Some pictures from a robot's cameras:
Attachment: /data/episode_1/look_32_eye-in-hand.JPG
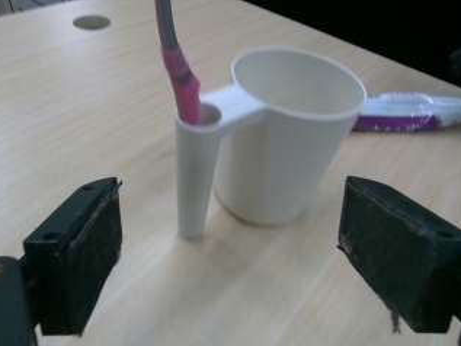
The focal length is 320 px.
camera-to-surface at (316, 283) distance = 20 cm
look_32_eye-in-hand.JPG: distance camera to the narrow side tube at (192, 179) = 16 cm
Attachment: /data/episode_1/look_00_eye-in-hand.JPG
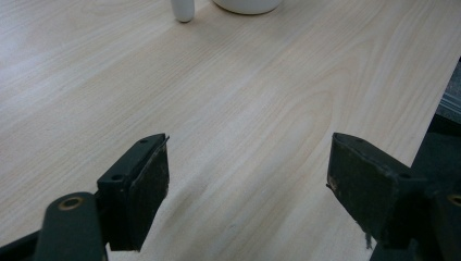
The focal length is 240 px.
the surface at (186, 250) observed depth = 11 cm
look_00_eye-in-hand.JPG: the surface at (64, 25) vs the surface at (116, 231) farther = the surface at (64, 25)
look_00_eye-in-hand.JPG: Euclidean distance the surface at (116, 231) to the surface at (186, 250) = 5 cm
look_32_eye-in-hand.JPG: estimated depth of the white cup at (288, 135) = 16 cm
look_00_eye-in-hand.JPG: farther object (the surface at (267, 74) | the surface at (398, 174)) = the surface at (267, 74)
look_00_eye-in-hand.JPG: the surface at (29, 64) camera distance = 16 cm
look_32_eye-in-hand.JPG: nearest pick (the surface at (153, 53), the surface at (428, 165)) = the surface at (428, 165)
